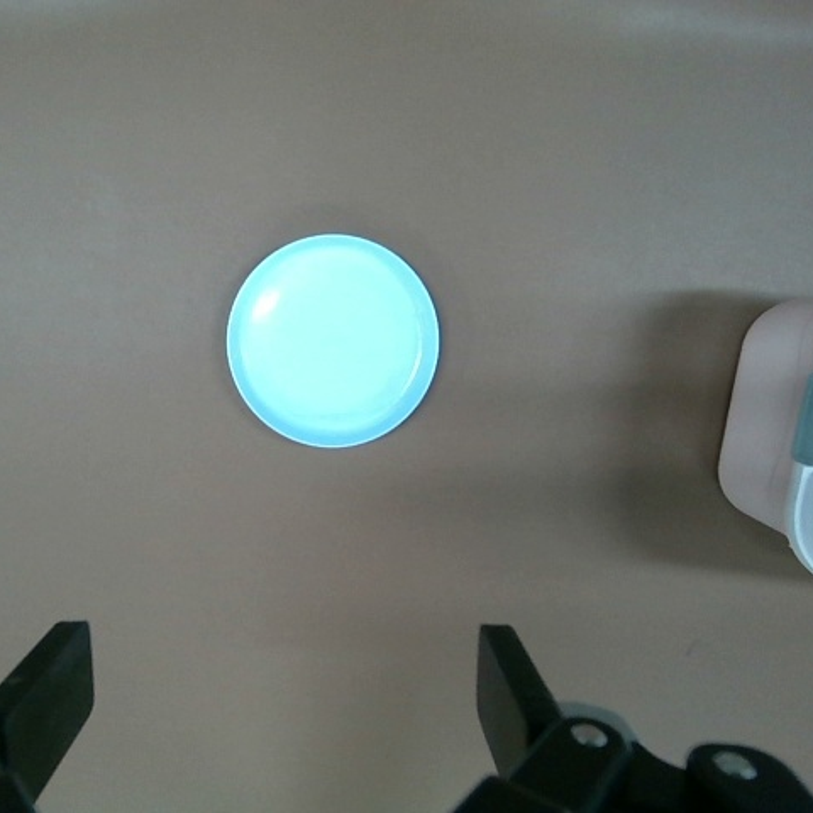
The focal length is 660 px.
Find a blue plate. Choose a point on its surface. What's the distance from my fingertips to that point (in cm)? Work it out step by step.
Where the fingertips would meet: pixel (284, 662), depth ≈ 16.4 cm
Blue plate: pixel (332, 334), depth ≈ 58.8 cm
Forward = object depth - fingertip depth = 58.8 - 16.4 = 42.4 cm
Right of the fingertips ≈ 1.7 cm
Down from the fingertips ≈ -13.3 cm
Distance = √(forward² + right² + down²) = √(42.4² + 1.7² + (-13.3)²) = 44.5 cm
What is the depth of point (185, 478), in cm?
60.6
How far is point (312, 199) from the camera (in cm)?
57.7
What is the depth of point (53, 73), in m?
0.563
